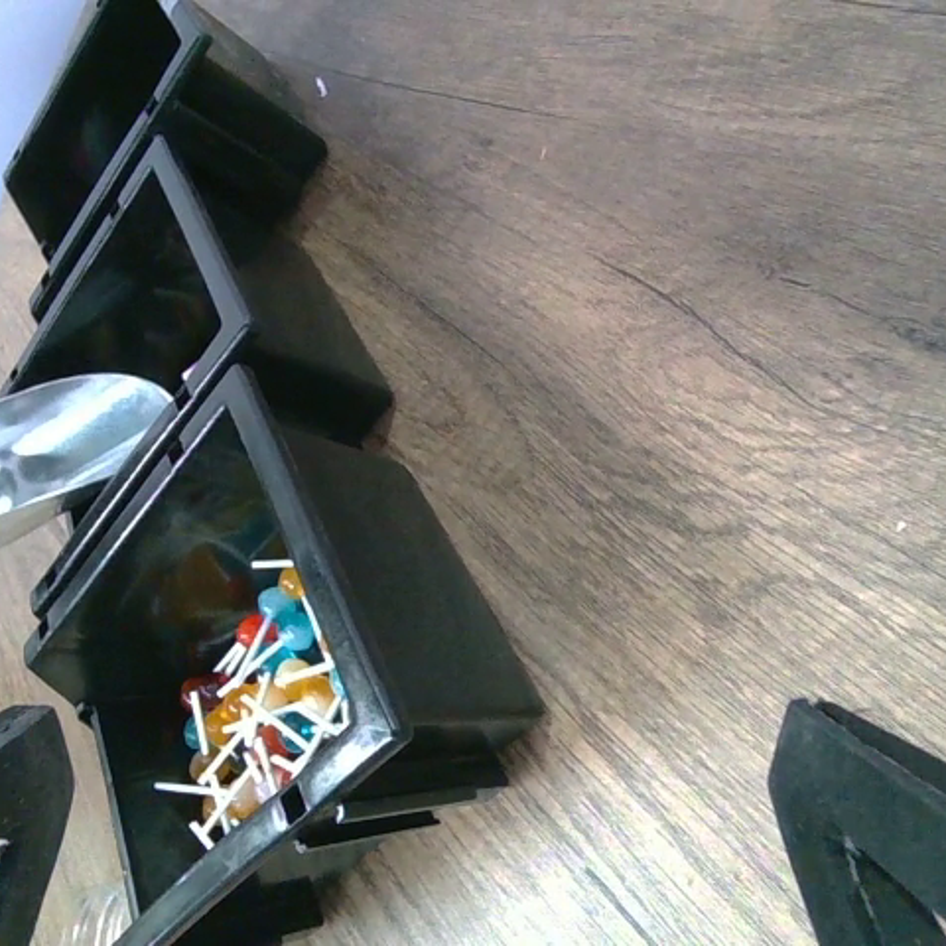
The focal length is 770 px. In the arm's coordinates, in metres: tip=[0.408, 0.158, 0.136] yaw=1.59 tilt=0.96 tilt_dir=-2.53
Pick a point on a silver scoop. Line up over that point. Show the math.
Silver scoop: at (2, 468)
Where the gripper would land: (735, 737)
Gap right in the image ≈ -0.265 m
Gap up in the image ≈ 0.104 m
Image right, in the arm's axes = (cos(yaw), sin(yaw)) = (cos(1.59), sin(1.59)) = (-0.019, 1.000)
Image up, in the arm's axes = (-sin(yaw), cos(yaw)) = (-1.000, -0.019)
Move = gap right × image right + gap up × image up = -0.265 × (-0.019, 1.000) + 0.104 × (-1.000, -0.019) = (-0.099, -0.267) m
Goal = tip + move = (0.408, 0.158) + (-0.099, -0.267) = (0.309, -0.109) m
Length of the move = √((-0.099)² + (-0.267)²) = 0.285 m
Lined up before moving (within 0.02 m)? 0.285 ≥ 0.02, so no
